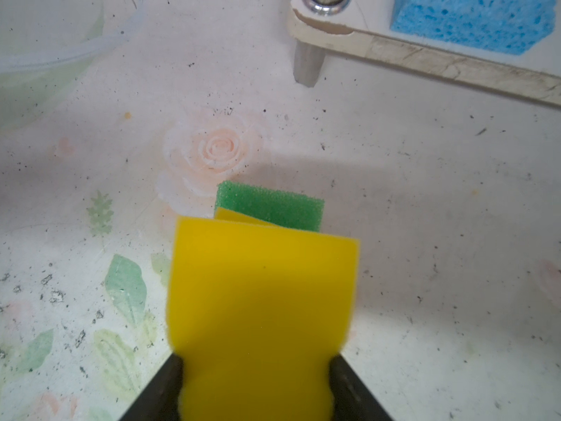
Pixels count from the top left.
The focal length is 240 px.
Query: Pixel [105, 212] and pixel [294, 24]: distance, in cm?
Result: 19.0 cm
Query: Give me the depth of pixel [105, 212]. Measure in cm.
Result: 18.0 cm
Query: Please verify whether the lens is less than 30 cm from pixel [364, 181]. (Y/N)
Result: Y
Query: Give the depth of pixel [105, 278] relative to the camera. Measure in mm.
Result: 171 mm
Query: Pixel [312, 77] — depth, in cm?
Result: 20.5 cm
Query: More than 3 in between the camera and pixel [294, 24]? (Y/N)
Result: Y
